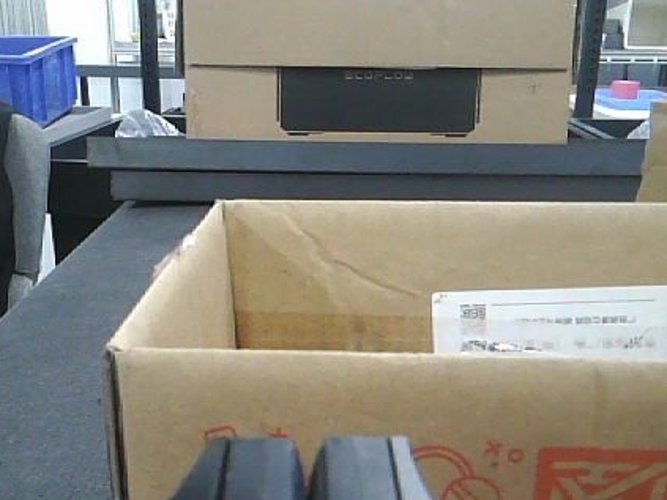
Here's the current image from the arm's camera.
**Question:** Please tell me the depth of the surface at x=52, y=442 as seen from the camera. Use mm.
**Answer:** Around 440 millimetres.

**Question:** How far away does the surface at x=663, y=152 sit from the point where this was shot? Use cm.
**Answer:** About 42.6 centimetres from the camera.

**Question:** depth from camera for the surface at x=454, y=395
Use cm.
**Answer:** Depth: 21.6 centimetres.

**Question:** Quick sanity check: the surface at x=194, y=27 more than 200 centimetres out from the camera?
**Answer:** nope

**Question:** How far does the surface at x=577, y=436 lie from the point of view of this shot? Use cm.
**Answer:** Looks like 21.6 centimetres.

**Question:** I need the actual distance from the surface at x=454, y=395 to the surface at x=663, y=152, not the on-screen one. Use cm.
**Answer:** Roughly 26.8 centimetres in a straight line.

